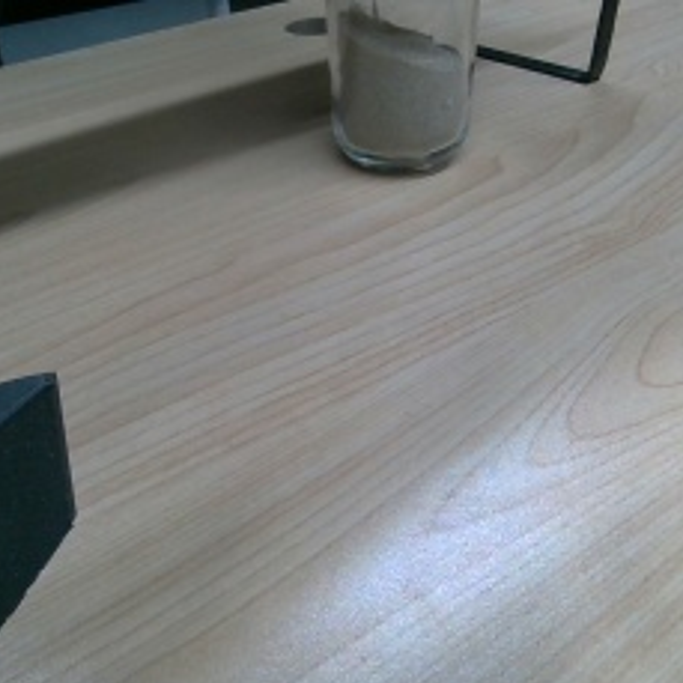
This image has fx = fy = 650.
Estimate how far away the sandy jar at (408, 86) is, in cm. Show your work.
Physical span ≈ 5.0 cm
Endpoints: (332, 86), (469, 86)
Apparent span = 469 - 332 = 137 px
Depth = focal length × physical span / apparent span = 650 × 5.0 / 137 = 23.7 cm
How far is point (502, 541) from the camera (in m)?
0.125
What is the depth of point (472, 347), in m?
0.169
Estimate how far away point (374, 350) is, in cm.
17.0
